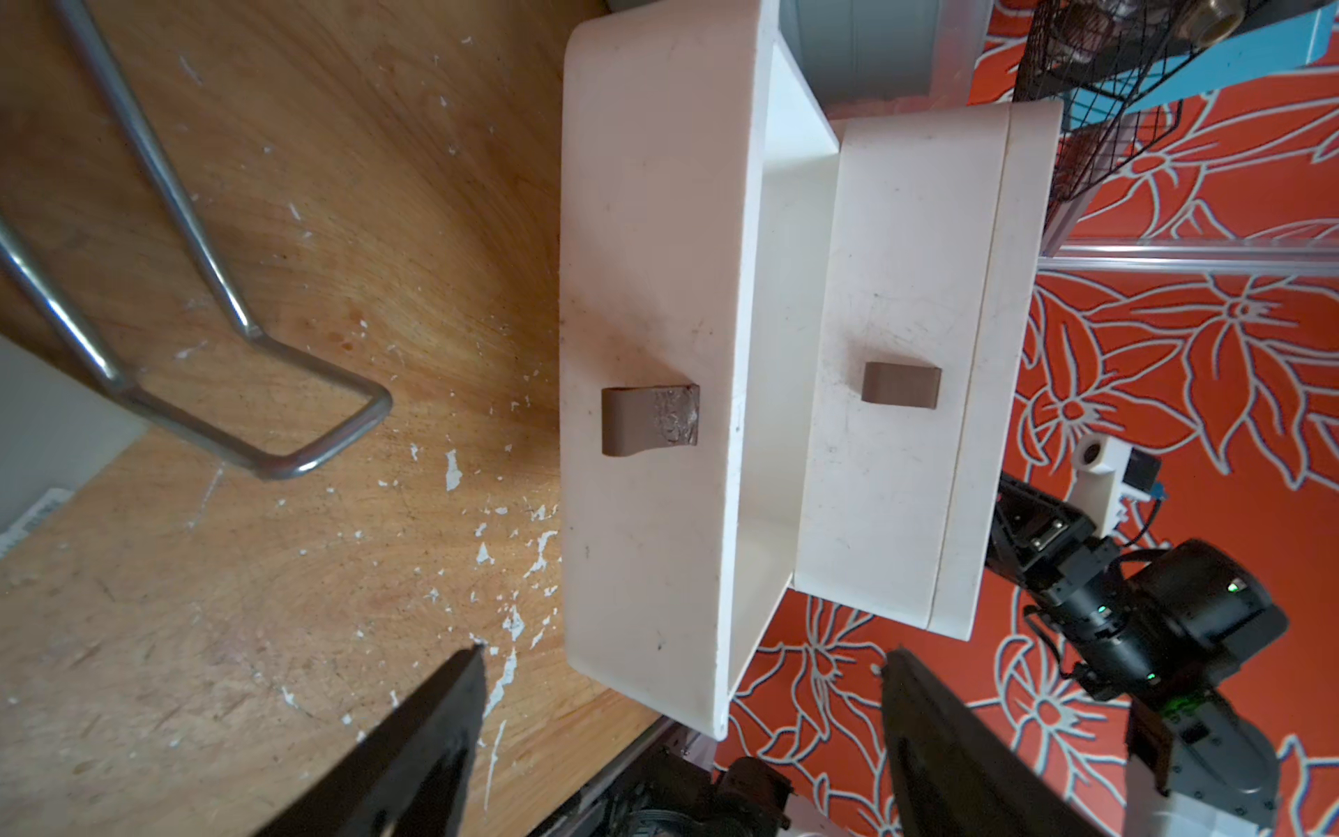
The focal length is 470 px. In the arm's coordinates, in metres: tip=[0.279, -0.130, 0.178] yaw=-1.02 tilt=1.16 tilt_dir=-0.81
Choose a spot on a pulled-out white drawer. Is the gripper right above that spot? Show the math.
Pulled-out white drawer: pixel (774, 259)
Spot straight below the gripper: (239, 510)
Error right in the picture ≈ 0.213 m
Error up in the picture ≈ 0.076 m
Picture right, in the arm's axes = (cos(yaw), sin(yaw)) = (cos(-1.02), sin(-1.02)) = (0.523, -0.852)
Picture up, in the arm's axes = (-sin(yaw), cos(yaw)) = (0.852, 0.523)
Move = error right × picture right + error up × picture up = 0.213 × (0.523, -0.852) + 0.076 × (0.852, 0.523) = (0.176, -0.142) m
Target = tip + move = (0.279, -0.130) + (0.176, -0.142) = (0.455, -0.272) m
Distance to move = √(0.176² + (-0.142)²) = 0.226 m
Lined up (within 0.02 m)? 0.226 ≥ 0.02, so no
